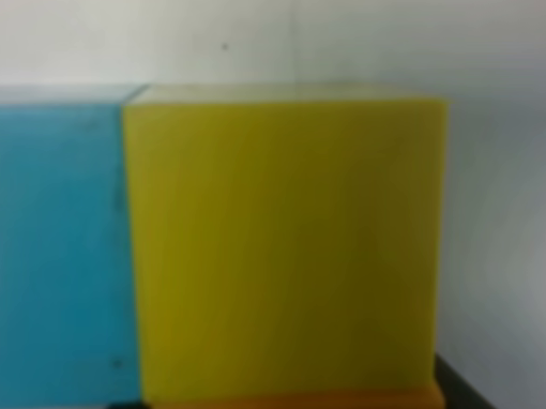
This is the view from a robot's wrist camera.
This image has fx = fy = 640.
nearer the camera, pixel (140, 354) or pixel (218, 23): pixel (140, 354)
deeper object, pixel (67, 23) vs pixel (89, 293): pixel (67, 23)
pixel (162, 26) or the yellow cube at (282, 245) farther away: pixel (162, 26)
